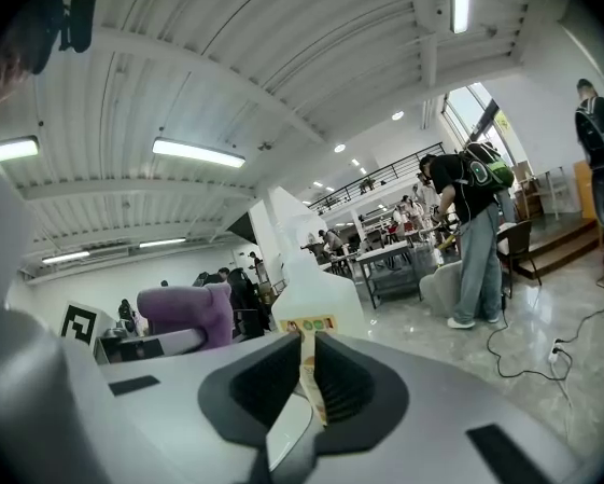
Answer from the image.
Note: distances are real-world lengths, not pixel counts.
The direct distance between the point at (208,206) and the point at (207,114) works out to two hundred forty-three centimetres.
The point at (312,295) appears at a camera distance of sixteen centimetres.
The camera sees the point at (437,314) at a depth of one hundred twenty-five centimetres.
